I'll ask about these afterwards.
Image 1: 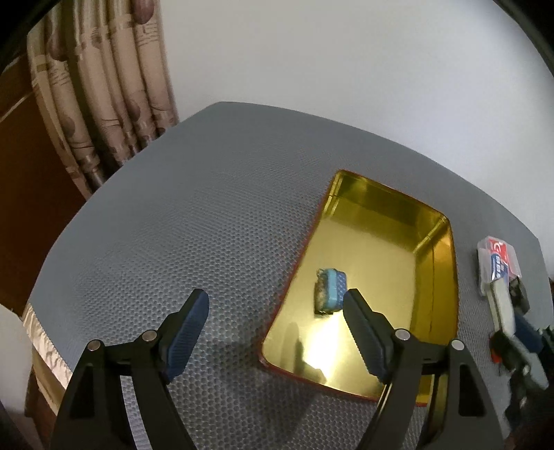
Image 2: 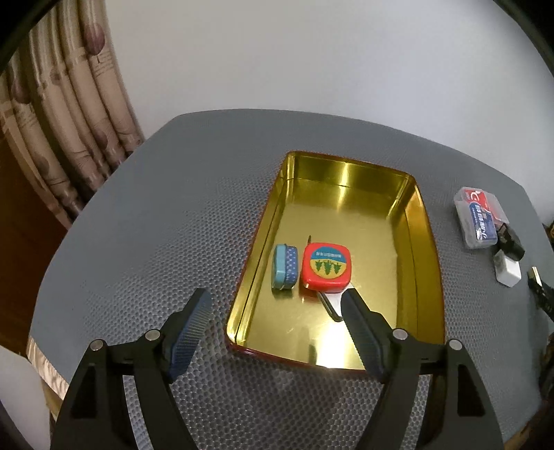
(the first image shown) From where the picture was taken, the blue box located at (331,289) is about 176 mm away.
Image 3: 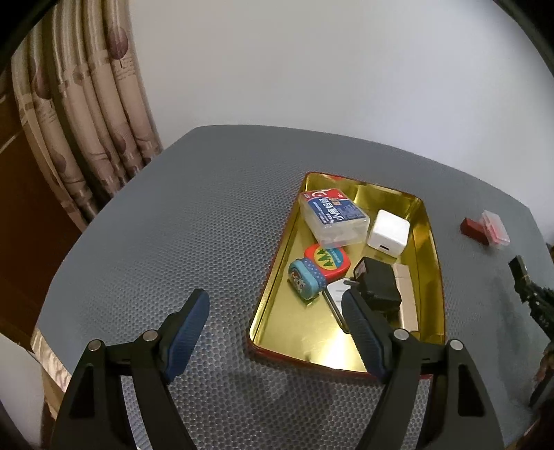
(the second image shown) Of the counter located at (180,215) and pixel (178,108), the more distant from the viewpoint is pixel (178,108).
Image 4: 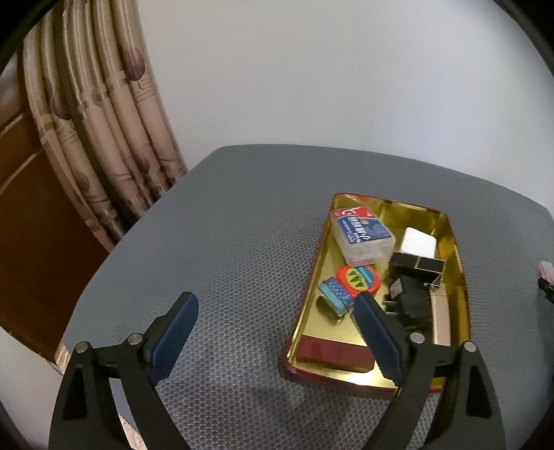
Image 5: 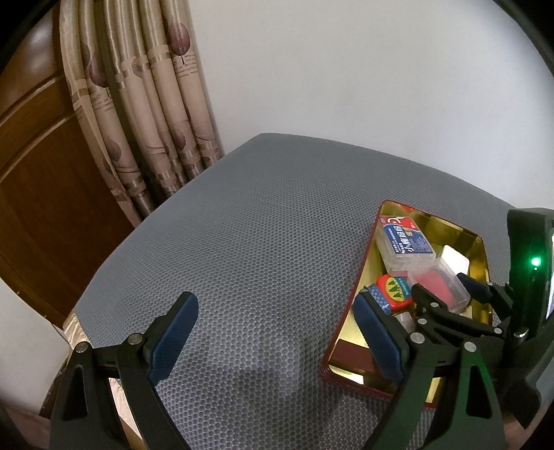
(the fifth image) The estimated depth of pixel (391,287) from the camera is 193 mm.
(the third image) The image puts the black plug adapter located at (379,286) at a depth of 173 mm.
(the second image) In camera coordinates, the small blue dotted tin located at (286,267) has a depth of 180 mm.
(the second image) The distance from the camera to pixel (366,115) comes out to 410 mm.
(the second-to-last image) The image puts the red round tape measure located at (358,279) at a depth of 205 mm.
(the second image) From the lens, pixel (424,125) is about 371 mm away.
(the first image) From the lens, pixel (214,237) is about 238 mm away.
